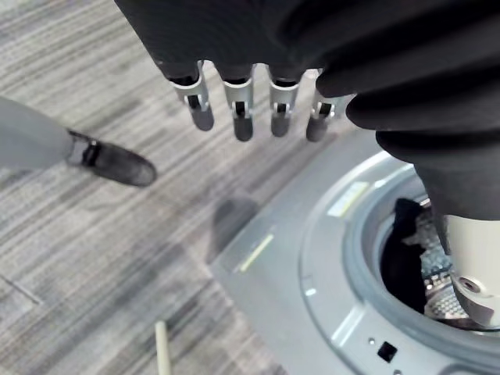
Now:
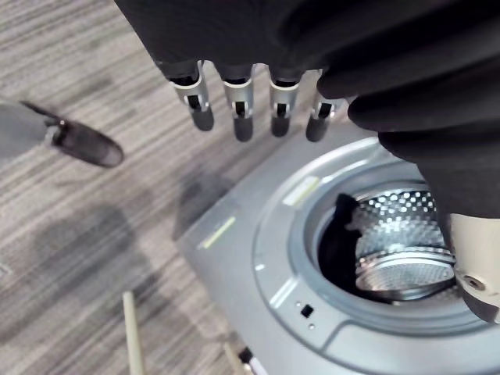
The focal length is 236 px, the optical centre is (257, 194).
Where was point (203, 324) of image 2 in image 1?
[243, 360]
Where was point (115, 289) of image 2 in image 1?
[148, 320]
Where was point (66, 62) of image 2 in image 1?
[98, 86]
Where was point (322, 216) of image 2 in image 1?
[380, 226]
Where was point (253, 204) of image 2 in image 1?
[293, 218]
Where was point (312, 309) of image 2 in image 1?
[393, 349]
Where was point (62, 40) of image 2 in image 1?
[93, 65]
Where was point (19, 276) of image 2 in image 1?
[51, 307]
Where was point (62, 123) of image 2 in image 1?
[93, 143]
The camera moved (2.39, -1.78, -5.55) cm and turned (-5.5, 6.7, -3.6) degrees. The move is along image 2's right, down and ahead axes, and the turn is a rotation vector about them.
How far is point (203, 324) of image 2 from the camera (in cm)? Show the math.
Same point in image 1: (243, 360)
Lens distortion: small
Corrected for the turn = (243, 360) rotated by (5.5, -6.7, 3.6) degrees = (207, 328)
Shift in x = 207 - 203 = 4 px, too small to triangulate
Estimated depth ~ 74.4 cm
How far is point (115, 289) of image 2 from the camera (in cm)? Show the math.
Same point in image 1: (148, 320)
Lens distortion: small
Corrected for the turn = (148, 320) rotated by (5.5, -6.7, 3.6) degrees = (111, 291)
Shift in x = 111 - 115 = -4 px, too small to triangulate
Estimated depth ~ 57.7 cm
